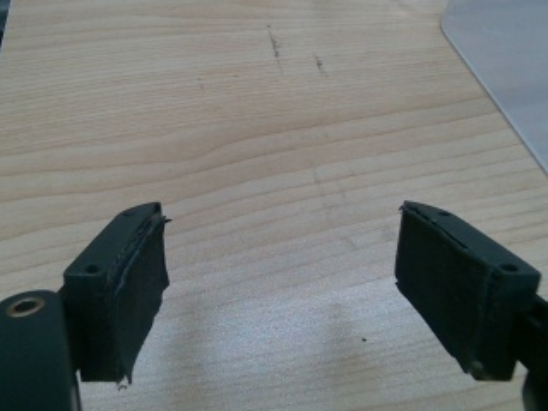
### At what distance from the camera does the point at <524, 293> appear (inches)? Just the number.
2.9

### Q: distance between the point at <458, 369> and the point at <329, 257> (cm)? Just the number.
5.7

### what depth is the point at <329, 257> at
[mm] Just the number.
151

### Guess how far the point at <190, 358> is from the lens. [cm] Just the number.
12.8

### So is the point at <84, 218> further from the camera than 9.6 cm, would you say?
yes

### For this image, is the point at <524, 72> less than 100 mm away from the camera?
no

